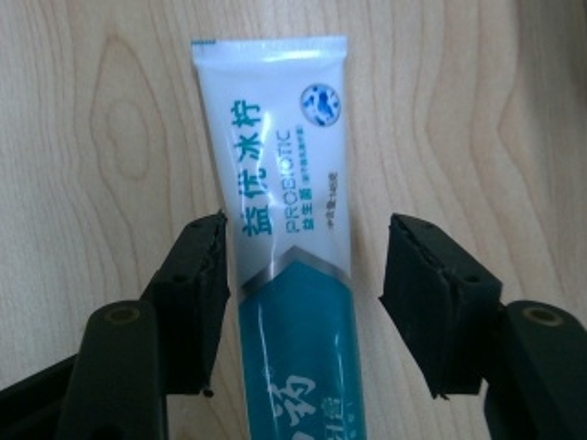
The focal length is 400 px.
Where in the image do you see a tube, and how far from the camera (in mm)?
=> [290, 230], 109 mm
